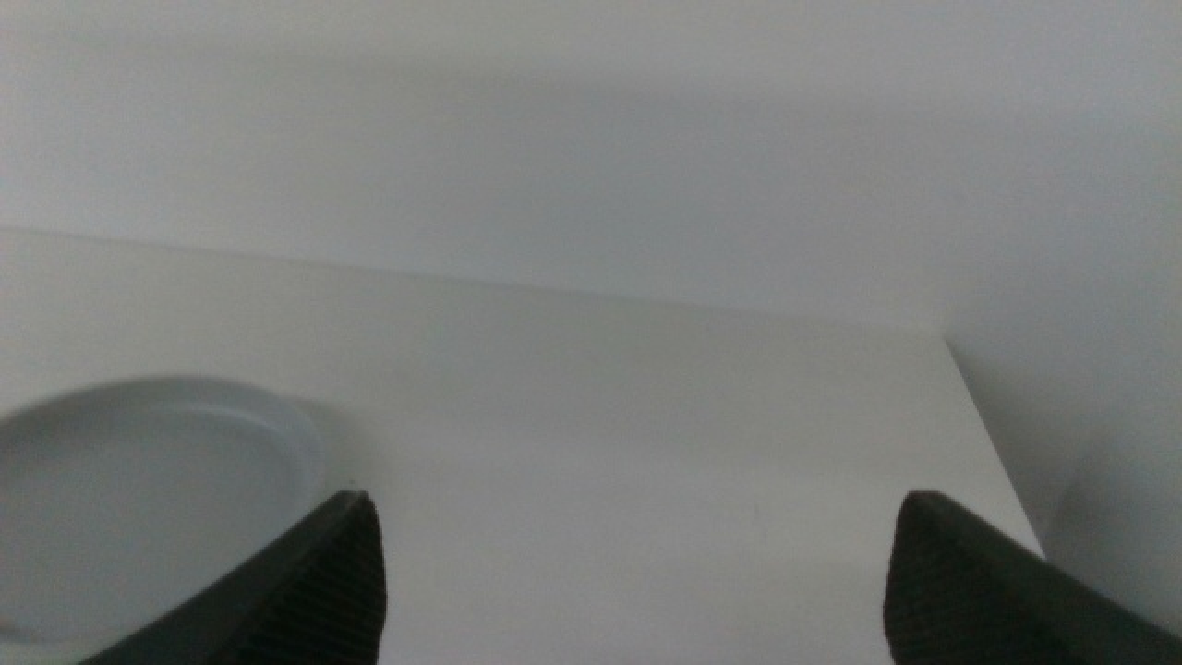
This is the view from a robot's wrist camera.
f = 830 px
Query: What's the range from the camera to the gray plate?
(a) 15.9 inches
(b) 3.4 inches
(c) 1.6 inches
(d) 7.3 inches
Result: a
